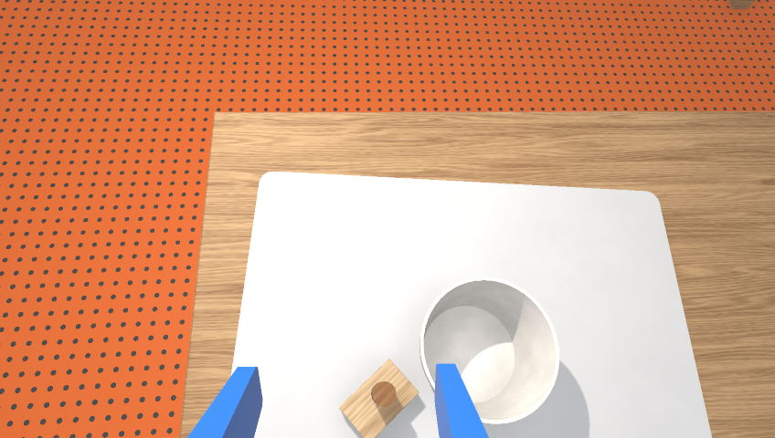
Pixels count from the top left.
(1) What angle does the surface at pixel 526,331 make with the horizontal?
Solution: 82 degrees
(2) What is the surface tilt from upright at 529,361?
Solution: 9 degrees
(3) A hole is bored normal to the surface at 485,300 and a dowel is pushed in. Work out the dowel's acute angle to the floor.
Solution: 9 degrees
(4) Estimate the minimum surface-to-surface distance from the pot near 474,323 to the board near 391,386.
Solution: 0.013 metres
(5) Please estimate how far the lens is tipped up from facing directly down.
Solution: 22 degrees
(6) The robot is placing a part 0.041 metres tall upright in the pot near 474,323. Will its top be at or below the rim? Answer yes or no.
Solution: Yes
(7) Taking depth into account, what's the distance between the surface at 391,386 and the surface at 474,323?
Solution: 0.123 metres
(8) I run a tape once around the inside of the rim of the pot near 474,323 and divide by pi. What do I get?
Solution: 0.119 metres
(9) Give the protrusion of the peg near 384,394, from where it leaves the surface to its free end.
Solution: 0.034 metres
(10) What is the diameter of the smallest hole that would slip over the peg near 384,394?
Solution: 0.021 metres
